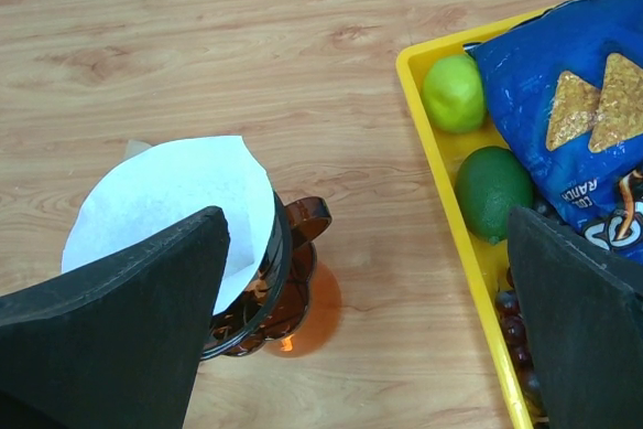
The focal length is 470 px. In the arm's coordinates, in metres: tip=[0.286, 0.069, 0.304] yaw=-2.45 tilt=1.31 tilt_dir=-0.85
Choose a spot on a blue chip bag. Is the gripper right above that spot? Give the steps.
Blue chip bag: at (636, 153)
Where the gripper would land: (408, 321)
Gap right in the picture ≈ 0.172 m
Gap up in the picture ≈ 0.096 m
Picture right, in the arm's axes = (cos(yaw), sin(yaw)) = (cos(-2.45), sin(-2.45)) = (-0.770, -0.638)
Picture up, in the arm's axes = (-sin(yaw), cos(yaw)) = (0.638, -0.770)
Move = gap right * picture right + gap up * picture up = 0.172 * (-0.770, -0.638) + 0.096 * (0.638, -0.770) = (-0.071, -0.184) m
New position = tip + move = (0.286, 0.069) + (-0.071, -0.184) = (0.215, -0.115) m
Distance to move = sqrt((-0.071)^2 + (-0.184)^2) = 0.197 m
Lined up (within 0.02 m)? 0.197 >= 0.02, so no
